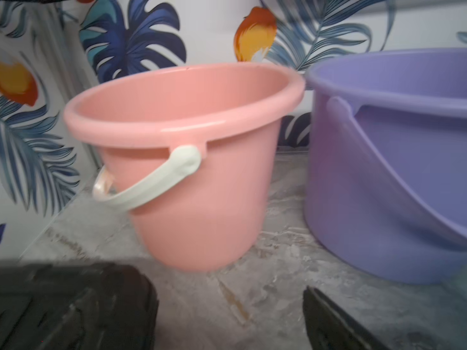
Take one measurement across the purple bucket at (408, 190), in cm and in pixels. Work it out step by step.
True size ≈ 22.9 cm
Edge pixels: (407, 51), (407, 282)
Apparent size = 282 − 51 = 231 px
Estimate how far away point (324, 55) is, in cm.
37.2
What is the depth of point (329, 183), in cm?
20.1
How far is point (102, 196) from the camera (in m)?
0.172
